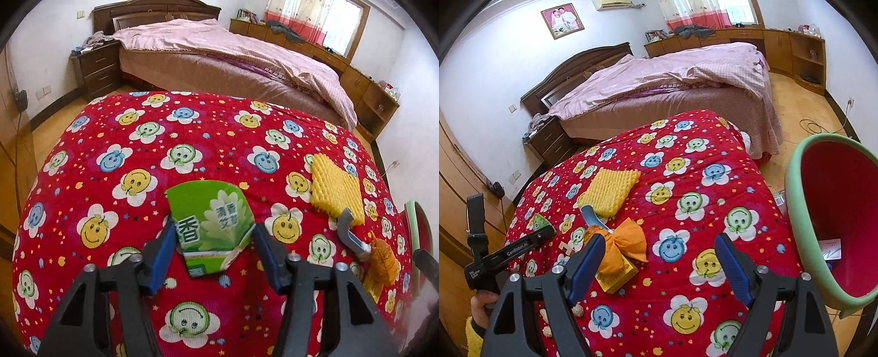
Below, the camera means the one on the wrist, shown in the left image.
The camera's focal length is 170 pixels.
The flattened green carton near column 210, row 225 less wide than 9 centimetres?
Yes
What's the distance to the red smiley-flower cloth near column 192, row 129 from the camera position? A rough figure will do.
About 19 centimetres
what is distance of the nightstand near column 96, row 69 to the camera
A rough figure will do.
About 93 centimetres
